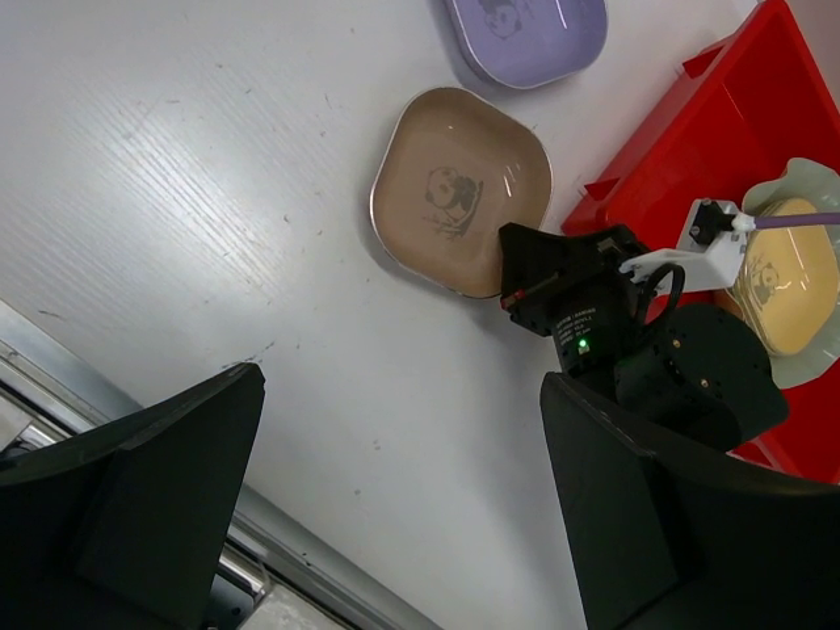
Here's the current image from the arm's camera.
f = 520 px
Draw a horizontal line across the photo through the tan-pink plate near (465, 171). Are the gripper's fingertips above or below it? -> below
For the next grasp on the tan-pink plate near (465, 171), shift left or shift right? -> right
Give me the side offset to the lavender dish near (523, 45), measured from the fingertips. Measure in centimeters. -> right 9 cm
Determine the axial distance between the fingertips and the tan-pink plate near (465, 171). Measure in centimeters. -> approximately 28 cm
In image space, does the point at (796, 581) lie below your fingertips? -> yes
